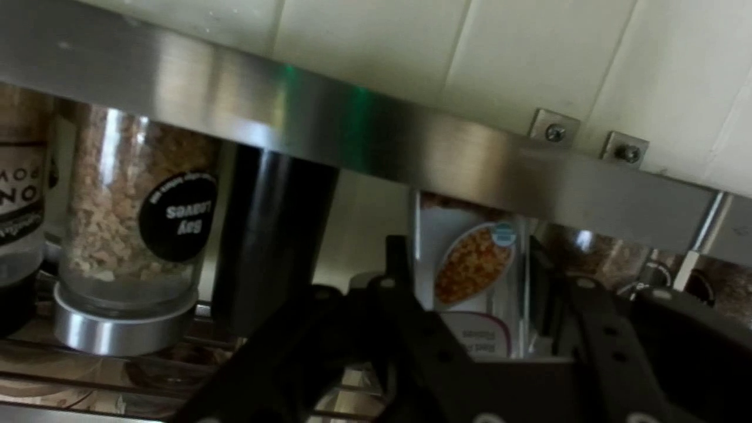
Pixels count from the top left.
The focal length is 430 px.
Input: In the camera image, the jar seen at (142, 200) is present on which side of the black cylinder seen at (283, 185): right or left?
Output: Left.
Input: Which way should a wrist camera swing, right or left, to re-center its view from the black cylinder seen at (283, 185) to the jar?
Output: Left.
